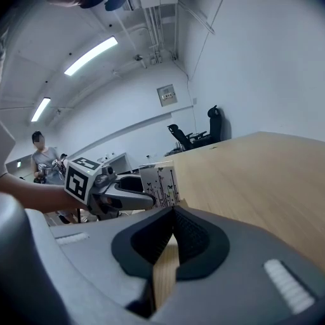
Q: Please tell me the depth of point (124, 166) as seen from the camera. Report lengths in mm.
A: 3241
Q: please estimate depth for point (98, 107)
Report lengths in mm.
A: 2573
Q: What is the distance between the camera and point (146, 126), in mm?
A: 2689
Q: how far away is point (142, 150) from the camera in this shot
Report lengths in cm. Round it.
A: 297
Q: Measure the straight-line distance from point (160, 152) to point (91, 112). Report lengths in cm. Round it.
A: 268
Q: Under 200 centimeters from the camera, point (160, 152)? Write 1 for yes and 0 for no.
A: 0
